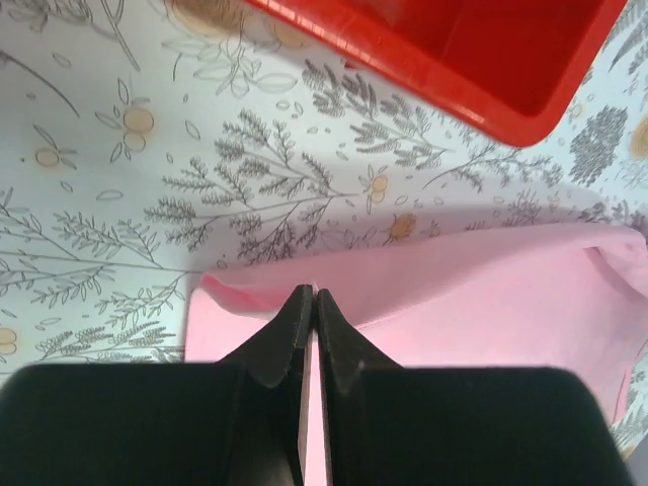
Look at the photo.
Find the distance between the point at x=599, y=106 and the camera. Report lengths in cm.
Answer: about 29.0 cm
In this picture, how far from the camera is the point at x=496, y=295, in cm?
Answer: about 33.9 cm
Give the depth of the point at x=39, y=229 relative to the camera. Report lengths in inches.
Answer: about 7.3 in
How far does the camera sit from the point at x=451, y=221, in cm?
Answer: about 28.2 cm
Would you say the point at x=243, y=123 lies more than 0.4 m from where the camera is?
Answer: no
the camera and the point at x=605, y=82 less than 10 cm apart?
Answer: no
